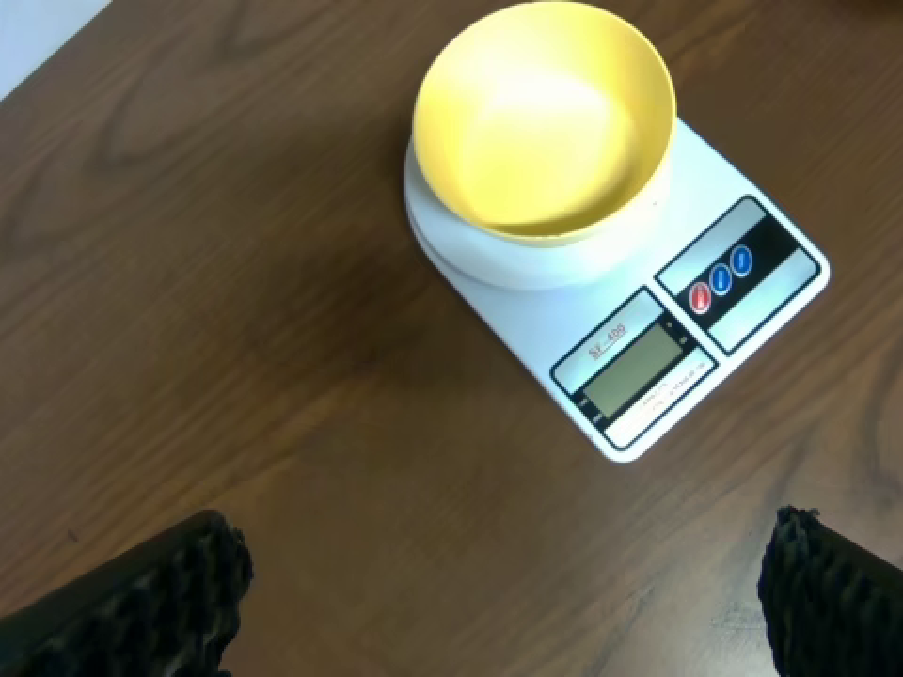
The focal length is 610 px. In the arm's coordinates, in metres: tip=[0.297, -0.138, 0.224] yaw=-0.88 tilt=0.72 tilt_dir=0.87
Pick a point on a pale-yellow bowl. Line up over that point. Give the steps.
Pale-yellow bowl: at (544, 121)
Going straight down, the gripper lands at: (571, 511)
Offset right in the picture ≈ -0.009 m
Offset up in the picture ≈ 0.197 m
Picture right, in the arm's axes = (cos(yaw), sin(yaw)) = (cos(-0.88), sin(-0.88)) = (0.637, -0.771)
Picture up, in the arm's axes = (-sin(yaw), cos(yaw)) = (0.771, 0.637)
Move = offset right × picture right + offset up × picture up = -0.009 × (0.637, -0.771) + 0.197 × (0.771, 0.637) = (0.146, 0.132) m
Goal = tip + move = (0.297, -0.138) + (0.146, 0.132) = (0.443, -0.006) m
Length of the move = √(0.146² + 0.132²) = 0.197 m
Lined up before the move (within 0.02 m)? 0.197 ≥ 0.02, so no
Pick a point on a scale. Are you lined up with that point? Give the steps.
Scale: at (631, 313)
Going straight down, the gripper lands at: (571, 511)
Offset right in the picture ≈ 0.032 m
Offset up in the picture ≈ 0.100 m
Picture right, in the arm's axes = (cos(yaw), sin(yaw)) = (cos(-0.88), sin(-0.88)) = (0.637, -0.771)
Picture up, in the arm's axes = (-sin(yaw), cos(yaw)) = (0.771, 0.637)
Move = offset right × picture right + offset up × picture up = 0.032 × (0.637, -0.771) + 0.100 × (0.771, 0.637) = (0.097, 0.039) m
Goal = tip + move = (0.297, -0.138) + (0.097, 0.039) = (0.394, -0.099) m
Length of the move = √(0.097² + 0.039²) = 0.105 m
Lined up (within 0.02 m)? 0.105 ≥ 0.02, so no
